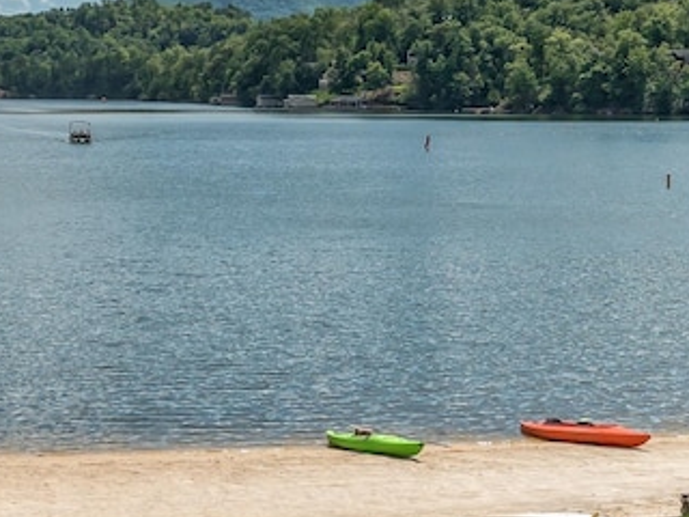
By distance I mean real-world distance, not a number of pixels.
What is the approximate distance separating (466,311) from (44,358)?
59.8 ft

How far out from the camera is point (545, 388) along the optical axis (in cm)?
4057

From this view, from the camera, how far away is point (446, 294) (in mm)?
58567

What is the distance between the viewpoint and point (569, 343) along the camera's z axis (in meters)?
47.5

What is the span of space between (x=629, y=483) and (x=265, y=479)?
8.28 metres

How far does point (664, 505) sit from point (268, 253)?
155 ft

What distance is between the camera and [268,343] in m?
47.2

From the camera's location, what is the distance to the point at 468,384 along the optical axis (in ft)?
135

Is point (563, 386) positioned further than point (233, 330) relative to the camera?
No

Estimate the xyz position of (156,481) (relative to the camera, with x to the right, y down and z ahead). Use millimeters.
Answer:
(-4362, 5144, 30060)

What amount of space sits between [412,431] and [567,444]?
4507 mm

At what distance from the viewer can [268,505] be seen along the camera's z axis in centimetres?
2758

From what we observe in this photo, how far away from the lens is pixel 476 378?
42096 millimetres

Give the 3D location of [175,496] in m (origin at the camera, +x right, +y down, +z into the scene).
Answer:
(-3.72, 5.22, 28.57)

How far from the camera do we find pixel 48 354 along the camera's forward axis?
45.3 m

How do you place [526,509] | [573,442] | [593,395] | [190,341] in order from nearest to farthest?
[526,509] → [573,442] → [593,395] → [190,341]

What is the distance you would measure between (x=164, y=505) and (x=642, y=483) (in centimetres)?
1050

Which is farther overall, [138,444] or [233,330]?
[233,330]

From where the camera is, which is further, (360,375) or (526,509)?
(360,375)

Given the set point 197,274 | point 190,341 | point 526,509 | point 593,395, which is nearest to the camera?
point 526,509

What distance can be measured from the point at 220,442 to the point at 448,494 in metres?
8.28

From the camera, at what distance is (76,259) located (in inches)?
2726

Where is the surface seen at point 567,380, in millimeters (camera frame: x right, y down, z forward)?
(7222, 3928, 41776)
